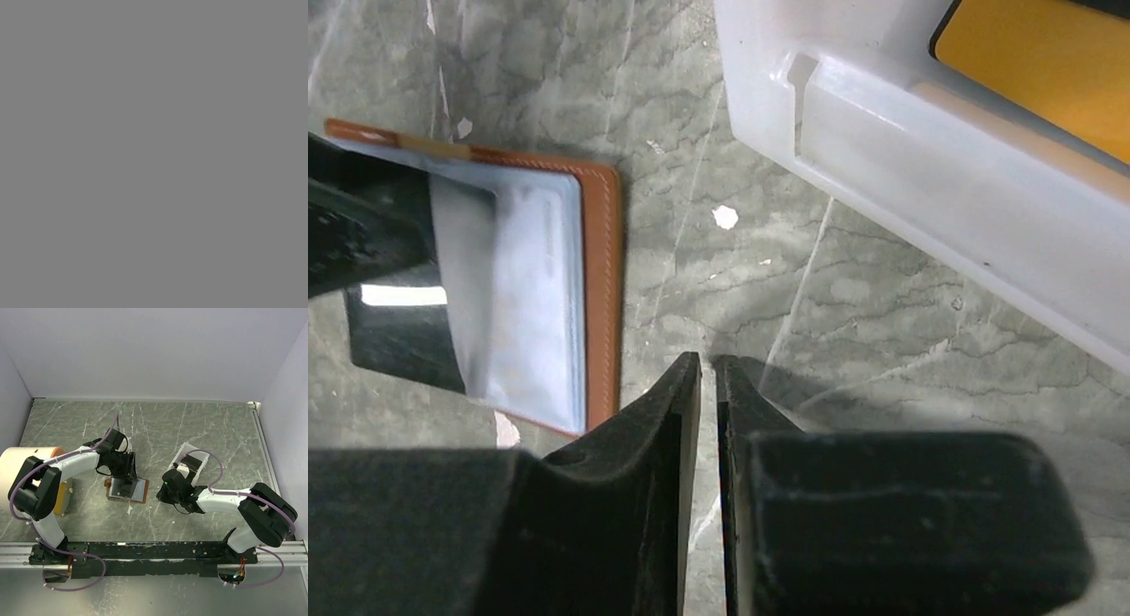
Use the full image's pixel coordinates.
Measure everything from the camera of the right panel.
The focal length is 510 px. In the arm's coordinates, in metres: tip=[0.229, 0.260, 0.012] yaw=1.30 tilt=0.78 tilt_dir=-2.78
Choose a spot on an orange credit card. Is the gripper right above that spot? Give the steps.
Orange credit card: pixel (1040, 66)
Where the gripper would land: (725, 357)
Offset right in the image ≈ 0.072 m
Offset up in the image ≈ 0.075 m
Image right, in the arm's axes = (cos(yaw), sin(yaw)) = (cos(1.30), sin(1.30)) = (0.267, 0.964)
Image up, in the arm's axes = (-sin(yaw), cos(yaw)) = (-0.964, 0.267)
Move = offset right × image right + offset up × image up = 0.072 × (0.267, 0.964) + 0.075 × (-0.964, 0.267) = (-0.053, 0.089) m
New position = tip + move = (0.229, 0.260) + (-0.053, 0.089) = (0.176, 0.349) m
Distance to move = √((-0.053)² + 0.089²) = 0.104 m
Lined up (within 0.02 m)? 0.104 ≥ 0.02, so no
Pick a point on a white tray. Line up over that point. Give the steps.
White tray: pixel (886, 143)
Where the gripper would land: (725, 357)
Offset right in the image ≈ 0.053 m
Offset up in the image ≈ 0.060 m
Image right, in the arm's axes = (cos(yaw), sin(yaw)) = (cos(1.30), sin(1.30)) = (0.267, 0.964)
Image up, in the arm's axes = (-sin(yaw), cos(yaw)) = (-0.964, 0.267)
Move = offset right × image right + offset up × image up = 0.053 × (0.267, 0.964) + 0.060 × (-0.964, 0.267) = (-0.044, 0.067) m
New position = tip + move = (0.229, 0.260) + (-0.044, 0.067) = (0.185, 0.327) m
Distance to move = √((-0.044)² + 0.067²) = 0.080 m
Already lined up (within 0.02 m)? 0.080 ≥ 0.02, so no
